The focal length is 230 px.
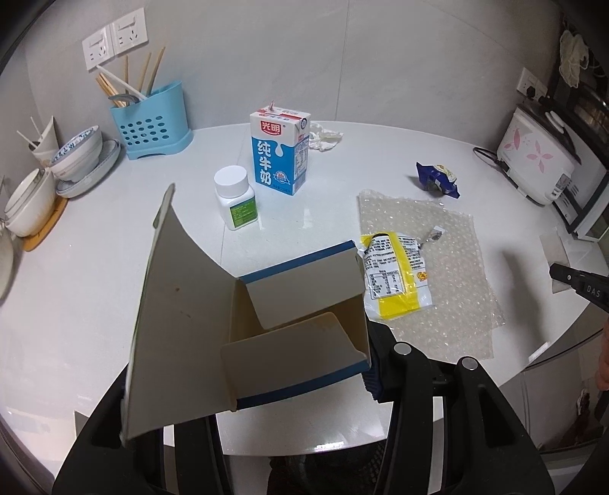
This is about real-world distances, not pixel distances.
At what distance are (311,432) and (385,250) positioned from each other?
18.6 centimetres

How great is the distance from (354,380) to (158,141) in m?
0.49

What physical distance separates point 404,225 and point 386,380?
10.33 inches

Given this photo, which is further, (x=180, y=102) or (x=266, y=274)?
(x=180, y=102)

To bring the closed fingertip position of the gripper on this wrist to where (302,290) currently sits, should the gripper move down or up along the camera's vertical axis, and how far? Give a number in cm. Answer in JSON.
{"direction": "up", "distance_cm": 2.1}

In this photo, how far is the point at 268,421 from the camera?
0.16 meters

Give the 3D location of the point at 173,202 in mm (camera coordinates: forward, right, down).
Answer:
(303, -190, -70)

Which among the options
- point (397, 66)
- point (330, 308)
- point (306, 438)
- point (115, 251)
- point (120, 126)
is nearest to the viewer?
point (330, 308)

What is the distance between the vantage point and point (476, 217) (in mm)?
315

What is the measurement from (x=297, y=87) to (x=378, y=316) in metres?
0.43

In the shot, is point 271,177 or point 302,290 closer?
point 302,290

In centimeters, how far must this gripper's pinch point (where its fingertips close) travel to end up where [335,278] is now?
5.5

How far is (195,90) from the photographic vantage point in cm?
35.4

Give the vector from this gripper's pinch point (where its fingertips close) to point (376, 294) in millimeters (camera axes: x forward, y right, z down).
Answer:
(74, 68, 6)

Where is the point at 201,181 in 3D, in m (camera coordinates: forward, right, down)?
(0.329, -0.157, -0.106)

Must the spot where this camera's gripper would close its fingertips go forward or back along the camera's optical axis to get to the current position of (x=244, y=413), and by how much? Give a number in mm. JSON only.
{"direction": "forward", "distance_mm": 33}

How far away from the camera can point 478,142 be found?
19.22 inches

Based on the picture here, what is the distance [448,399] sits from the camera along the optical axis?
2.34 inches

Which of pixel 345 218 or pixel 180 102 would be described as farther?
pixel 180 102

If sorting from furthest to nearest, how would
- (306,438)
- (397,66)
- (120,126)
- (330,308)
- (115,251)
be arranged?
(397,66) > (120,126) > (115,251) > (306,438) > (330,308)

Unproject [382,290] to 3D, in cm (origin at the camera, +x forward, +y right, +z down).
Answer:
(20.8, 7.4, 3.8)

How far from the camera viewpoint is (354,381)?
184 mm

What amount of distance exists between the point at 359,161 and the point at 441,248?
200mm

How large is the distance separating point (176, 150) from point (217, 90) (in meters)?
0.15

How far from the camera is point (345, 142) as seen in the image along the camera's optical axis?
0.41m

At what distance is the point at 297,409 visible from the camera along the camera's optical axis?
0.554 ft

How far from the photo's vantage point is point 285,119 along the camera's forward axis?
234mm
